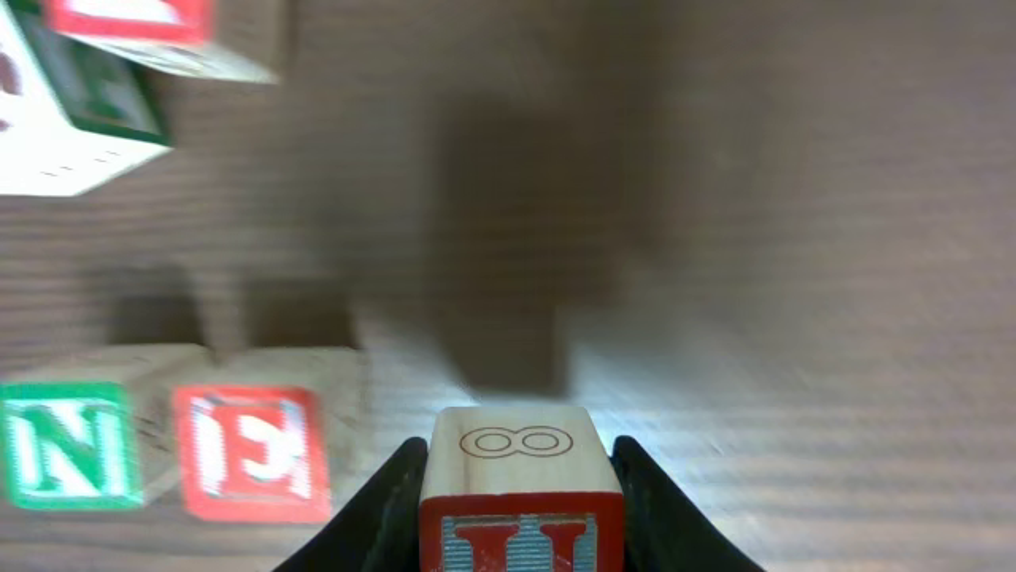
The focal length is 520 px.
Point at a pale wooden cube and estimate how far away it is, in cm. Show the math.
Pixel: (519, 498)
Endpoints: (423, 489), (619, 489)
Size in the image = 619 - 423 = 196 px
Real size ≈ 2.9 cm
Distance from the camera = focal length × real size / size in the image = 520 × 2.9 / 196 = 7.7 cm
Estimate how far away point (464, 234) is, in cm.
12.9
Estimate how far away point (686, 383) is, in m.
0.13
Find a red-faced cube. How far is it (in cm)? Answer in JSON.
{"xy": [202, 38], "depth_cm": 9.7}
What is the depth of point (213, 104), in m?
0.13
